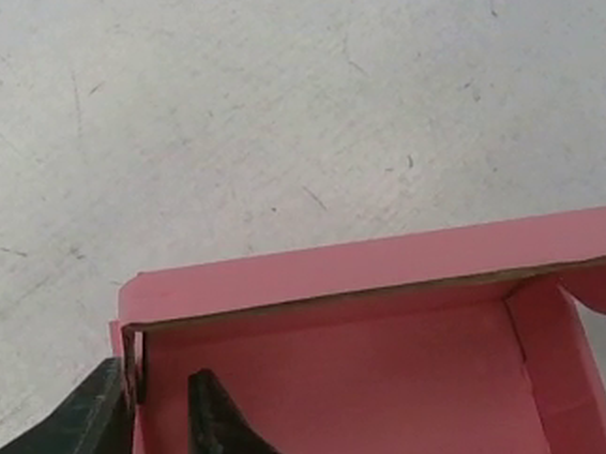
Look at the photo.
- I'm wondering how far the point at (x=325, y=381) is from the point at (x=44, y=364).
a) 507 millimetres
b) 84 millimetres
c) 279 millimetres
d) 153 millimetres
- b)
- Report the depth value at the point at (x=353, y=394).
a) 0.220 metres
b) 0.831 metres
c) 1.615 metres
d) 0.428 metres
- a)
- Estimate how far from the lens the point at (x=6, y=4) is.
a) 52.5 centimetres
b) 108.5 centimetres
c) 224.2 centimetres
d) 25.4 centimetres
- d)
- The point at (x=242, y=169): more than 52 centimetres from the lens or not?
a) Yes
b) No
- b)
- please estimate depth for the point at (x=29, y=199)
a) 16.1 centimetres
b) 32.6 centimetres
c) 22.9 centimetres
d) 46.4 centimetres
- c)
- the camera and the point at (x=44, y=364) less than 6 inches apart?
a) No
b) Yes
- a)
